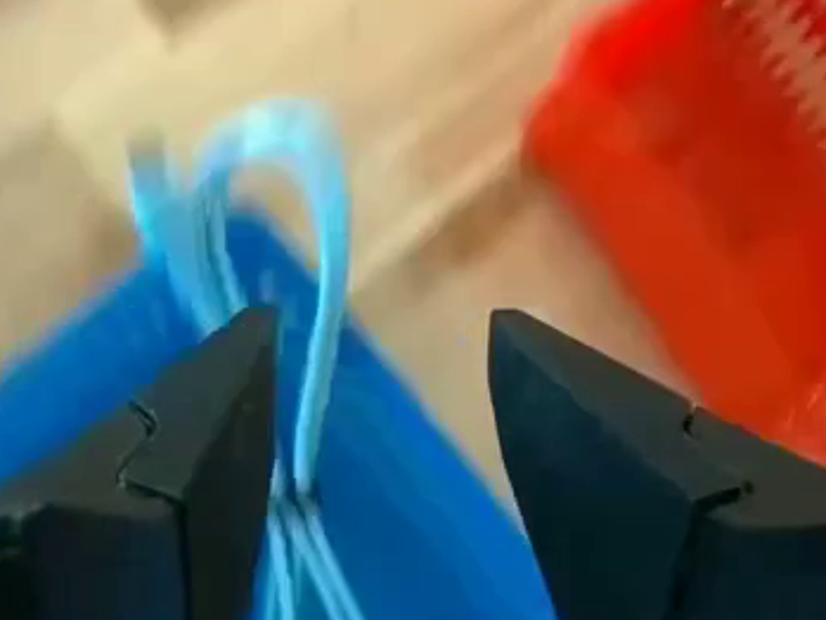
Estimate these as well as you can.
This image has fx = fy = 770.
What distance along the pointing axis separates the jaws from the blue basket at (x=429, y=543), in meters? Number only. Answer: 0.059
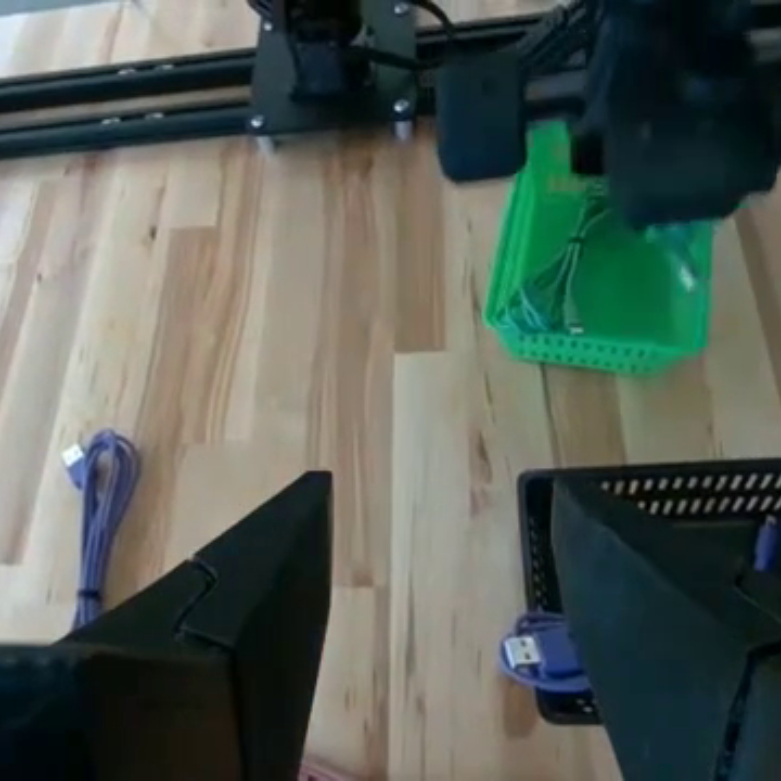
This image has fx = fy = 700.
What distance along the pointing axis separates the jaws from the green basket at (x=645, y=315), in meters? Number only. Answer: 0.292
